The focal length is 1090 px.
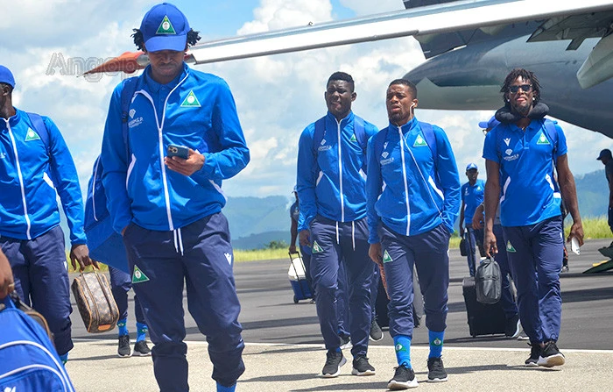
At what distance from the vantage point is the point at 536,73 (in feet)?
60.6

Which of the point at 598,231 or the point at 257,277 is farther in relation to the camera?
the point at 598,231

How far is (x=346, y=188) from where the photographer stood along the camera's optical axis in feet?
29.5

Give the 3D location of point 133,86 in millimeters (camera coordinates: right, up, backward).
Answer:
(-938, 594, -5887)

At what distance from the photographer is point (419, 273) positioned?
26.8 ft

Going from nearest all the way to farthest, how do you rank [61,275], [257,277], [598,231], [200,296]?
[200,296], [61,275], [257,277], [598,231]

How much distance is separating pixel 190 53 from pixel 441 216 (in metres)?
3.44

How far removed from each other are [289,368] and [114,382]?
1.48 metres

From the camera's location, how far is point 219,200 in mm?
5766

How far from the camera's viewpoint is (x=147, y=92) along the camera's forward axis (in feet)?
19.0

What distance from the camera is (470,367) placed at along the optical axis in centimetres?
850

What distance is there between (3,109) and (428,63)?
14856 millimetres

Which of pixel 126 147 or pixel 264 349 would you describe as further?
pixel 264 349

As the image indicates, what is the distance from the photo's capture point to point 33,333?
291 cm

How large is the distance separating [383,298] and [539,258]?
3.59m

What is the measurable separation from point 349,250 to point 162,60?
3656mm

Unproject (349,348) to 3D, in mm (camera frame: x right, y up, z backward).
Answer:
(422, -1482, -10555)

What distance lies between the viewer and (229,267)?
224 inches

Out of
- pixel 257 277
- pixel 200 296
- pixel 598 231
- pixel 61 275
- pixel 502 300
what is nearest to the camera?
pixel 200 296

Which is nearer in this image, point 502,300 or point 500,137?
point 500,137

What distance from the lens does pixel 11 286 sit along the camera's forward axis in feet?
9.59

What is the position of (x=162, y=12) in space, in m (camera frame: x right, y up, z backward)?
(-0.75, 0.95, -5.64)

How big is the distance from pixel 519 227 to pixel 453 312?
18.8ft
